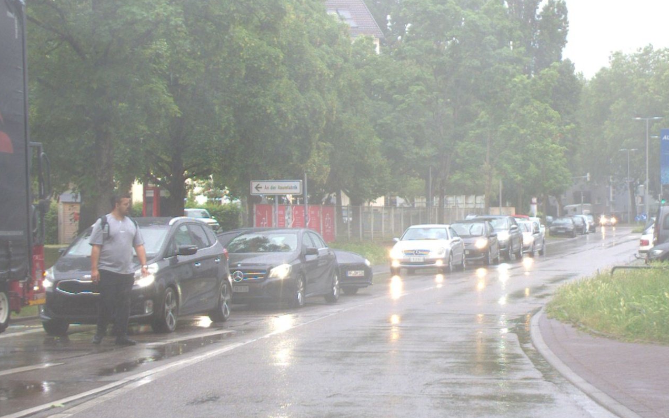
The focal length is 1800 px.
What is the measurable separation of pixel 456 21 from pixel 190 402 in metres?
57.6

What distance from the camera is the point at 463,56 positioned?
74427mm

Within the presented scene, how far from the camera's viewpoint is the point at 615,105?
9.82 m

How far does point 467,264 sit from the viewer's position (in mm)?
51040

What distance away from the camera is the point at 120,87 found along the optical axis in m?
33.4

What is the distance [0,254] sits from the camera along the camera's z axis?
61.6 ft

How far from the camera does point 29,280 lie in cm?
2006

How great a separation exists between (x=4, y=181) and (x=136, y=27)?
46.6ft

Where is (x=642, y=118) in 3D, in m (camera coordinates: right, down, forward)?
(1.68, -0.49, 9.81)

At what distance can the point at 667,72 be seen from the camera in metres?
9.85

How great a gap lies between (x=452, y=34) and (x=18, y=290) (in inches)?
2094

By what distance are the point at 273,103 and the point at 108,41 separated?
16.6m

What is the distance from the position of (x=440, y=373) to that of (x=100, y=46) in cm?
2093

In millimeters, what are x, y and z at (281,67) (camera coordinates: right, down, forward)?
(-1481, -3923, 50385)

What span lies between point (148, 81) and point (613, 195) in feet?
83.5

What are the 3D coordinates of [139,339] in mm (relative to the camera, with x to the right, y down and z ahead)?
(-2371, 1577, 21899)

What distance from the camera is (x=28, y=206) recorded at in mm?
19333

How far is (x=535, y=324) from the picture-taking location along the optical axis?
87.3ft
